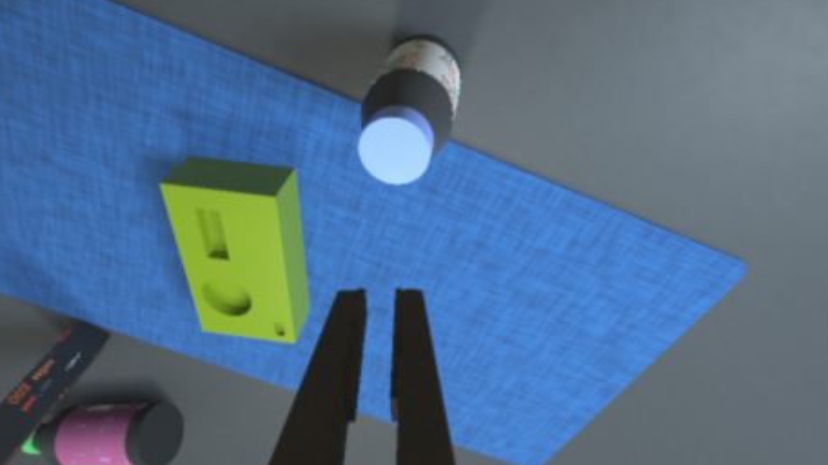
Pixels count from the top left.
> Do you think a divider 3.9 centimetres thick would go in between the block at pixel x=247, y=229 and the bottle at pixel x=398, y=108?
yes
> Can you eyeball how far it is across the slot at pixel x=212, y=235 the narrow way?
approximately 1.6 centimetres
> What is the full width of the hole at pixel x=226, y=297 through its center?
approximately 3.7 centimetres
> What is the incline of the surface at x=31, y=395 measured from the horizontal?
approximately 90 deg
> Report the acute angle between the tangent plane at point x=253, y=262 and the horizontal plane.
approximately 0 deg
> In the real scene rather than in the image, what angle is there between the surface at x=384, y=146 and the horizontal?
approximately 0 deg
